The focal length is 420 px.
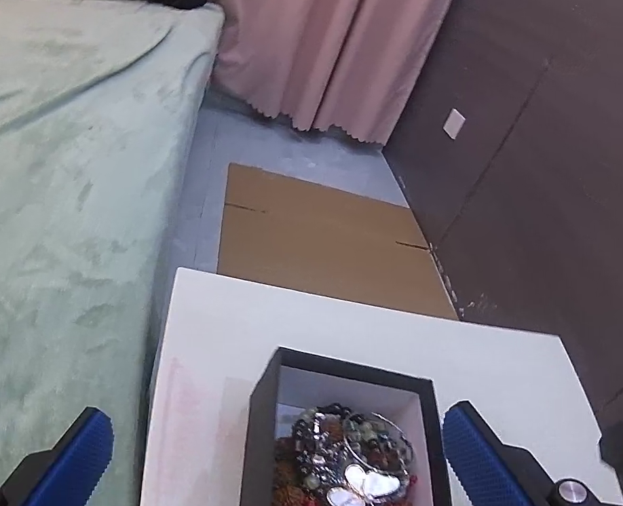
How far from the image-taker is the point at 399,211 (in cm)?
150.6

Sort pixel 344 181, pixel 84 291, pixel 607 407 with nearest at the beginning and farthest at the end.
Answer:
pixel 84 291, pixel 607 407, pixel 344 181

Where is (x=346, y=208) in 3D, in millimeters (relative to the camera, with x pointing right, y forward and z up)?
(117, 1390, 149)

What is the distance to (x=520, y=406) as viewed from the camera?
343 mm

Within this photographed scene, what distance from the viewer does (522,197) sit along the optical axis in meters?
1.002

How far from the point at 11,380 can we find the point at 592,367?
3.030 feet

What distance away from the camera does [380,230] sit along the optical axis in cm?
136.4

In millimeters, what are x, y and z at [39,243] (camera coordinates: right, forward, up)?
(-220, 287, 12)

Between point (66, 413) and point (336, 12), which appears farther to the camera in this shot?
point (336, 12)

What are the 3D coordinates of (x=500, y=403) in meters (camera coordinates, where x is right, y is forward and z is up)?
(0.176, 0.338, -0.134)

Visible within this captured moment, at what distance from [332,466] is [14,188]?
36.4cm

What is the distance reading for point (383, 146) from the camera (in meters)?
1.863

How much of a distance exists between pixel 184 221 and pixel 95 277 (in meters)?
0.808

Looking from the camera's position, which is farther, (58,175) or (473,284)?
(473,284)

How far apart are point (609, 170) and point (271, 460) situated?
0.924 meters

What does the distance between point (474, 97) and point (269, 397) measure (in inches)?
52.59

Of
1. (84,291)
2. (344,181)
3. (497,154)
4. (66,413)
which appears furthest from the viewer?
(344,181)

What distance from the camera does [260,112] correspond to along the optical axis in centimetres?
169.5

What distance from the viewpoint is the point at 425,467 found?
8.52 inches

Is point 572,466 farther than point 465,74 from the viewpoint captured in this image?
No

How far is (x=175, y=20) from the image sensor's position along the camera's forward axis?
969 millimetres

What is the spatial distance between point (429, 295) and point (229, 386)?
1.013 metres

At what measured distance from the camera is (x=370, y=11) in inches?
53.08
